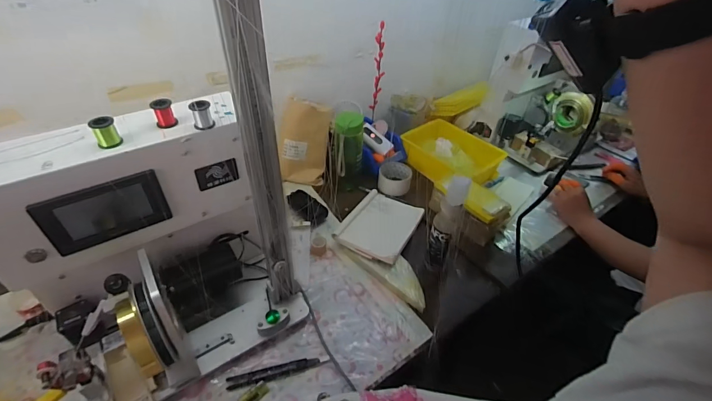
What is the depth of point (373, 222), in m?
0.814
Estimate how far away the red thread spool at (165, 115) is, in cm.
48.7
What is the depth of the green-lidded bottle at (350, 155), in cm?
88.6
